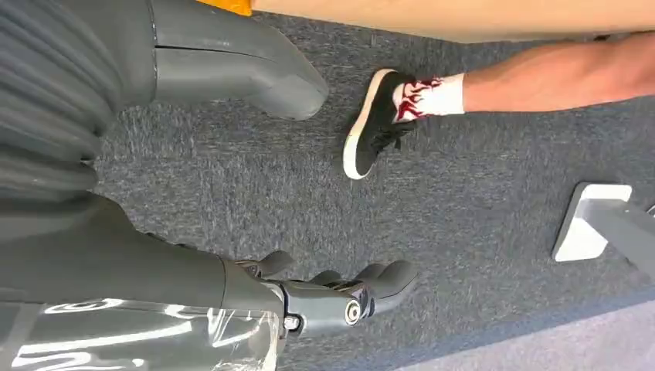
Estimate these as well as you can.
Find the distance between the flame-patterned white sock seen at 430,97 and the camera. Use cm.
72.5 centimeters
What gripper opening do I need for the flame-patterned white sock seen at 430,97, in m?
0.075 meters
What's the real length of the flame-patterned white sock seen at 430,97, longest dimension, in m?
0.149 meters
